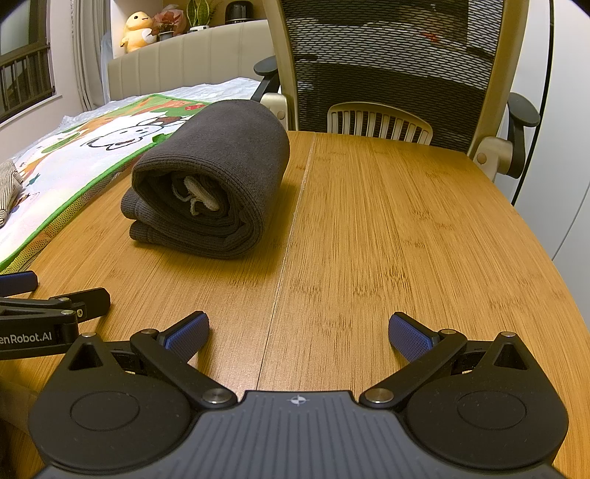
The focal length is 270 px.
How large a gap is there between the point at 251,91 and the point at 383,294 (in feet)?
2.945

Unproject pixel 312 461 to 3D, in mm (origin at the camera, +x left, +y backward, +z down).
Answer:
(-2, -38, 37)

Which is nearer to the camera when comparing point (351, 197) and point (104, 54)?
point (351, 197)

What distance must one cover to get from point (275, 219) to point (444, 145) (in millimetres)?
366

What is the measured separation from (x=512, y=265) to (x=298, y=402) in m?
0.228

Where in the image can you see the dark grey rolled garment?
(214, 184)

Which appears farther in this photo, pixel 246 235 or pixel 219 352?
pixel 246 235

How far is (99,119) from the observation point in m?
0.732

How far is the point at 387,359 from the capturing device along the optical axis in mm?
133

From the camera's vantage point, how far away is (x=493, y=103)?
319mm

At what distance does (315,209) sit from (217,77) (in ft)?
4.278

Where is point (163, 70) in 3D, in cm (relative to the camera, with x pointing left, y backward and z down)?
(77.2, -116.6, -102.4)

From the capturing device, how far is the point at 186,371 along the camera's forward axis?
0.064 m

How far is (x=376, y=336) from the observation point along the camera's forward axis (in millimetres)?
144

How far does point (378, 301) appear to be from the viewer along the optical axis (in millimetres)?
163

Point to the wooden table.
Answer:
[406,228]

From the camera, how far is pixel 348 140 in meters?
0.388

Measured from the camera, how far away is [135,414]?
0.143ft

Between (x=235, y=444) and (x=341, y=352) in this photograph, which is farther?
(x=341, y=352)
